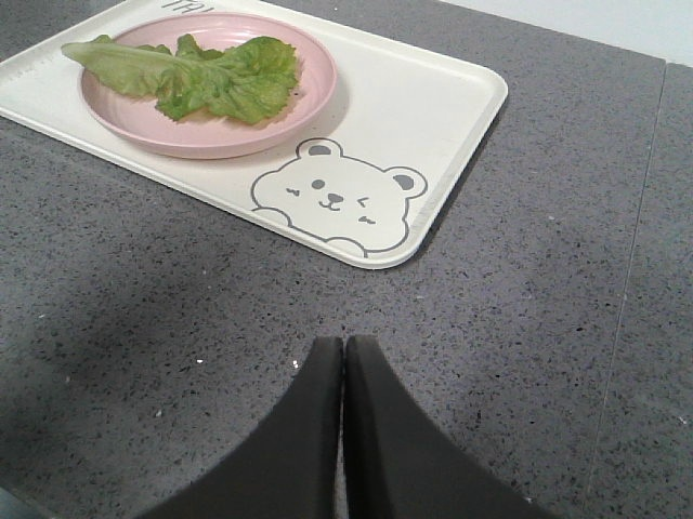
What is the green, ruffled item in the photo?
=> A lettuce leaf
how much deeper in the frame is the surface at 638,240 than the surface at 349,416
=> 276 millimeters.
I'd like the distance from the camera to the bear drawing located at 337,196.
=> 382 millimeters.
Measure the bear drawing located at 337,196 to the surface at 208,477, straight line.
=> 322 millimeters.
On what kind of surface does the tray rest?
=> A dark grey, speckled surface
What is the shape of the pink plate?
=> Round
